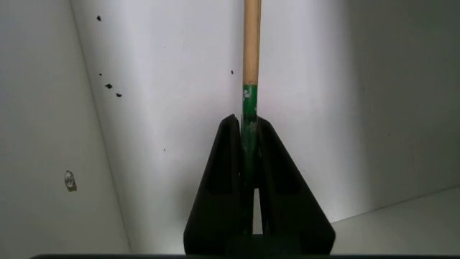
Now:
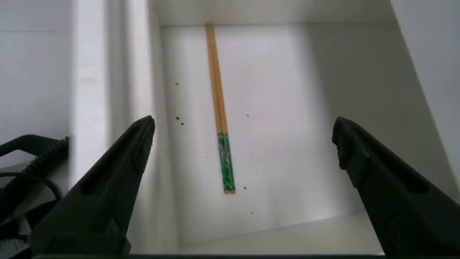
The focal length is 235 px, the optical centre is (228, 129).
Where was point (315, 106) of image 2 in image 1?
[340, 59]
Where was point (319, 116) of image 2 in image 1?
[345, 79]
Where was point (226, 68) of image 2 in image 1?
out of view
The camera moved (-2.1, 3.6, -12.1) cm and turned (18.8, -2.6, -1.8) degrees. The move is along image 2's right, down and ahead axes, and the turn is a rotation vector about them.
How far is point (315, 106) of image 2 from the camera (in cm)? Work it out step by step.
In image 1: (340, 59)
Lens distortion: small
Without the rotation = (340, 59) rotated by (-18.8, 2.6, 1.8) degrees = (350, 141)
Disparity in x = 350 - 315 = 35 px
Pixels from centre = 350 - 228 = 122 px
Depth = (focal length * move right - pixels from centre * move ahead) / disparity = (235 * (-2.1) - 122 * (-12.1)) / 35 = (-493.5 - (-1476.2)) / 35 = 982.7 / 35 = 28.1 cm
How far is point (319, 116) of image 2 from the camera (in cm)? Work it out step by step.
In image 1: (345, 79)
Lens distortion: small
Without the rotation = (345, 79) rotated by (-18.8, 2.6, 1.8) degrees = (357, 161)
Disparity in y = 161 - 116 = 45 px
Pixels from centre = 161 - 129 = 32 px
Depth = (focal length * move down - pixels from centre * move ahead) / disparity = (235 * 3.6 - 32 * (-12.1)) / 45 = (846 - (-387.2)) / 45 = 1233.2 / 45 = 27.4 cm
